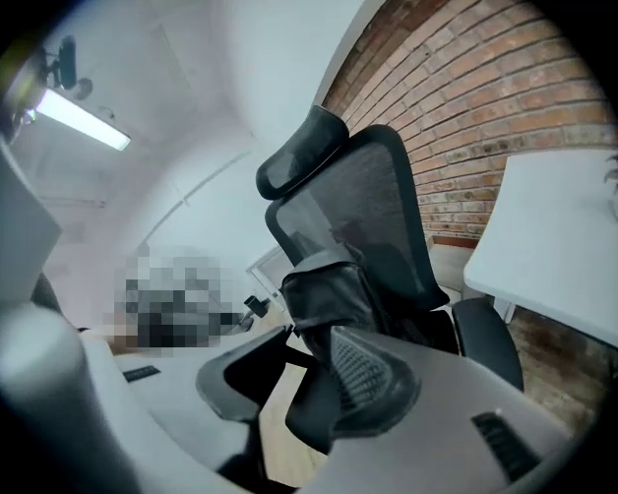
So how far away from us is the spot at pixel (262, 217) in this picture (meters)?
2.09
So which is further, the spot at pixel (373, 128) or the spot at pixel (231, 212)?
spot at pixel (231, 212)
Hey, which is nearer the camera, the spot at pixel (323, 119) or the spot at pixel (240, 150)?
spot at pixel (323, 119)
